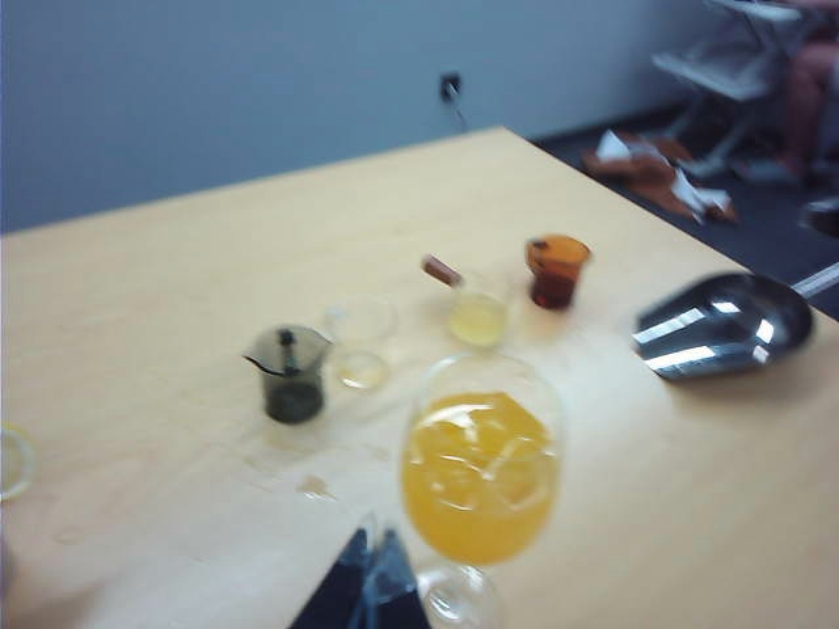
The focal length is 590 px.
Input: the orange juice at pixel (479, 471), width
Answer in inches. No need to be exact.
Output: 3
